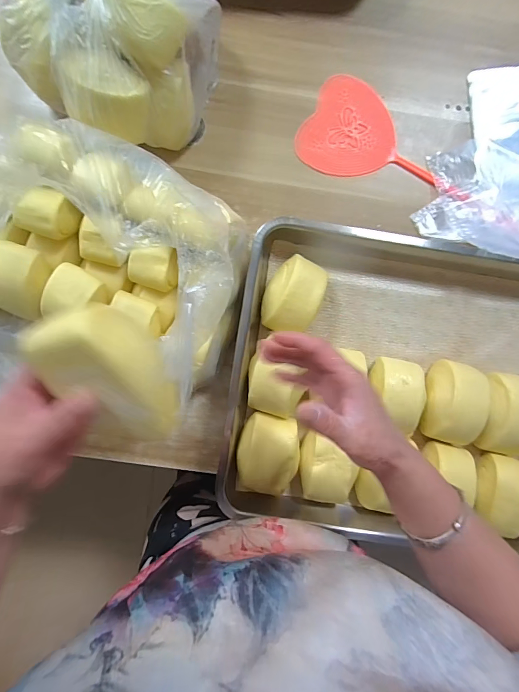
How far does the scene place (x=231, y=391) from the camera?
1.478ft

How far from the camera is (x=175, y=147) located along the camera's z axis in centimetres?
49.2

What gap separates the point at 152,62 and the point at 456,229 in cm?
45.4

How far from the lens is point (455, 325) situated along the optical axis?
50.2 cm

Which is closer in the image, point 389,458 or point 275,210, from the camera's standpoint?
point 389,458

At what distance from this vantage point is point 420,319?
1.640ft

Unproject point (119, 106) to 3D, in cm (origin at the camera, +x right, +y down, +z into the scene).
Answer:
(-16.8, -28.8, 42.3)

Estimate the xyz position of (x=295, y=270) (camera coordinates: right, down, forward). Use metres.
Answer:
(0.046, -0.094, 0.442)

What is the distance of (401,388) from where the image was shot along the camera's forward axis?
0.453m

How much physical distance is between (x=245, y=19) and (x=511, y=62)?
0.405 meters

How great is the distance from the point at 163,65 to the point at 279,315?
1.079ft

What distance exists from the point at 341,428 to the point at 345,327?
260 mm

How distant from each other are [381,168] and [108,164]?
384mm

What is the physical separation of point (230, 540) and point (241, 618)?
7.4 cm

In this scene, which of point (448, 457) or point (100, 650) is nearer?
point (100, 650)

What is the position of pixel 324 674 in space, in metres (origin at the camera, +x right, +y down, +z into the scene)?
(0.035, 0.176, 0.189)

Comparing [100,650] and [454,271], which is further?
[454,271]

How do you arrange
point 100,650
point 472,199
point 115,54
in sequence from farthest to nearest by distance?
point 472,199 > point 115,54 > point 100,650

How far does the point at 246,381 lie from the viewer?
467mm

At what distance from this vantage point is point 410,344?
0.503 meters

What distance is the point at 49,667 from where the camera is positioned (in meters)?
0.175

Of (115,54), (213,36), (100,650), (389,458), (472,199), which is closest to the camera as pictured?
(100,650)

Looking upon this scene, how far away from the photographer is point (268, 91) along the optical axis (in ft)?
1.740
